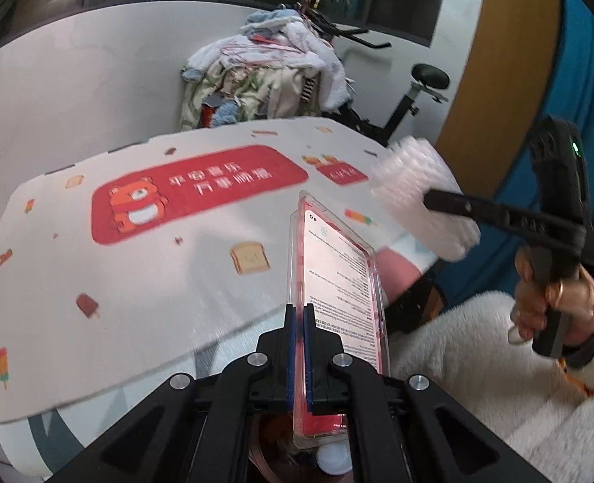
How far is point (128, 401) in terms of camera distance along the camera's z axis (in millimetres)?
144

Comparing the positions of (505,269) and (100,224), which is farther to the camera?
(505,269)

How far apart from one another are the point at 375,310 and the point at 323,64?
37.75 inches

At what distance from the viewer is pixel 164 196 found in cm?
34.1

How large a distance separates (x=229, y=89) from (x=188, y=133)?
555 mm

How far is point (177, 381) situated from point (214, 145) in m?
0.518

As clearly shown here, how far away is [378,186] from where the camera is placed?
0.648 feet

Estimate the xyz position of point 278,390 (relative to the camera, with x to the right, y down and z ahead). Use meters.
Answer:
(-0.006, 0.048, 0.070)

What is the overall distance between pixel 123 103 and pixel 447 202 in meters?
1.261

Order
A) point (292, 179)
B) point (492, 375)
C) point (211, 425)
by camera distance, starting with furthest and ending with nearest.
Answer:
point (292, 179)
point (492, 375)
point (211, 425)

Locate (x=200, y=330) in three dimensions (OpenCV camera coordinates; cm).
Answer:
(-9.0, 8.3, 21.1)

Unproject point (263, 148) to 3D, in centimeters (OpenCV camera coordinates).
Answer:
(-7.1, -19.8, 50.6)

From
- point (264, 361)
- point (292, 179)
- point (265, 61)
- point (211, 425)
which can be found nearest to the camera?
point (211, 425)

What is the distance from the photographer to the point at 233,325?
0.222m

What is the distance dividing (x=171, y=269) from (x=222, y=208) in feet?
0.404

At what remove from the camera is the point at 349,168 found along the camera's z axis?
0.499 meters

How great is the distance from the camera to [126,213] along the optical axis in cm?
30.2

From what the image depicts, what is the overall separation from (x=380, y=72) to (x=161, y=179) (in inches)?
57.29

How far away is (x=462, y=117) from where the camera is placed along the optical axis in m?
0.656

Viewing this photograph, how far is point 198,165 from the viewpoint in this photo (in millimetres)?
421

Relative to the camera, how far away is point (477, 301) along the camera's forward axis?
33.2cm

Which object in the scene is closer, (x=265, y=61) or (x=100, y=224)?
(x=100, y=224)
